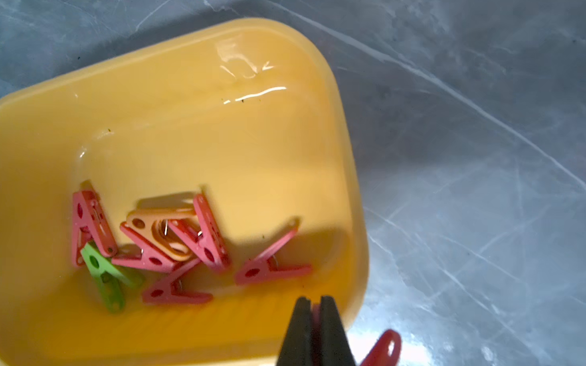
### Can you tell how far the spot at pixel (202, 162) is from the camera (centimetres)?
21 centimeters

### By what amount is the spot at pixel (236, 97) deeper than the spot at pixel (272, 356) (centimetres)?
13 centimeters

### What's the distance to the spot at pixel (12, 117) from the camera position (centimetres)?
18 centimeters

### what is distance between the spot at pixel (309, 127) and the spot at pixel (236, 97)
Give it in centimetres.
6 centimeters

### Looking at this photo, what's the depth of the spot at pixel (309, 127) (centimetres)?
19 centimeters

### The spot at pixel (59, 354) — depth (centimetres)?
18 centimeters

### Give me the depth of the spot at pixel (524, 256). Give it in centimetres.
17 centimeters

